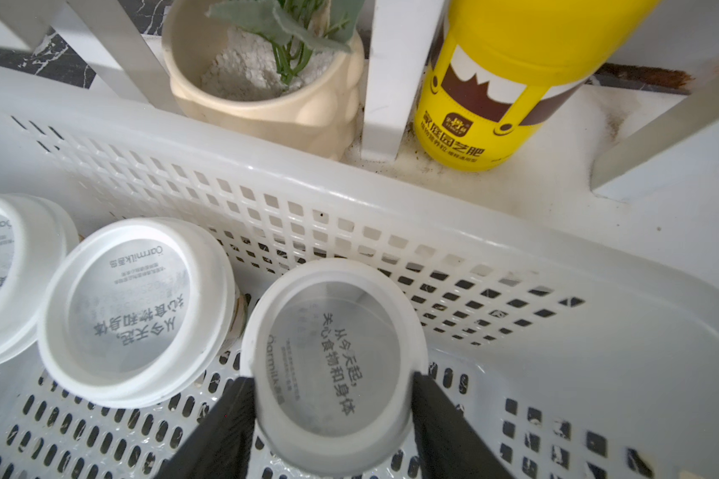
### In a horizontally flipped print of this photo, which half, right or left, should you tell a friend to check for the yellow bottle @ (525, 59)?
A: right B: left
B

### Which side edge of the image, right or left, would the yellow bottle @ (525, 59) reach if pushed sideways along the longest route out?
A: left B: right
A

